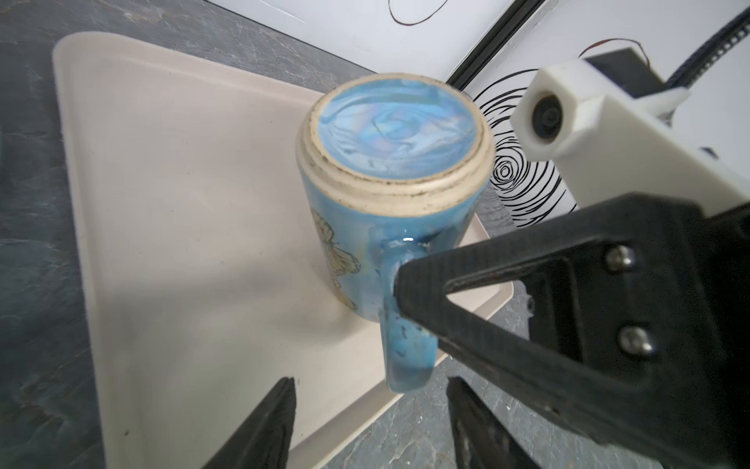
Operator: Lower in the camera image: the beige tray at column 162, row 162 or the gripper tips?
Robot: the gripper tips
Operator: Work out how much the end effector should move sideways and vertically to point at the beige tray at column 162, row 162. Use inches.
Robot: 5.0 inches to the left, 2.2 inches up
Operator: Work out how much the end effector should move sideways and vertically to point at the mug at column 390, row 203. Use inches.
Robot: 0.3 inches to the right, 2.3 inches up
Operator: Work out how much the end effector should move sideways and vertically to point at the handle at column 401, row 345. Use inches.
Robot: 0.4 inches to the right, 0.7 inches up
